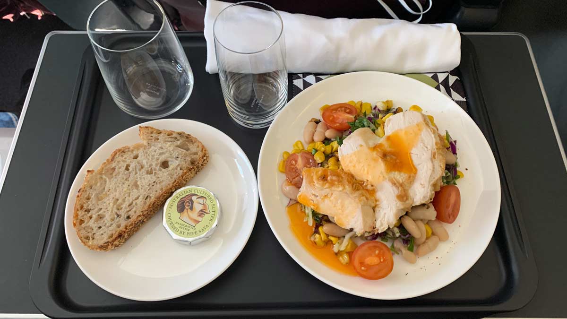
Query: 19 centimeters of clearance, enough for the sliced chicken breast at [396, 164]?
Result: Yes.
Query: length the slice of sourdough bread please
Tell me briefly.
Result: Somewhere around 13.0 centimeters.
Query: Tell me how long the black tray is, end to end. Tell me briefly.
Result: Looks like 40.7 centimeters.
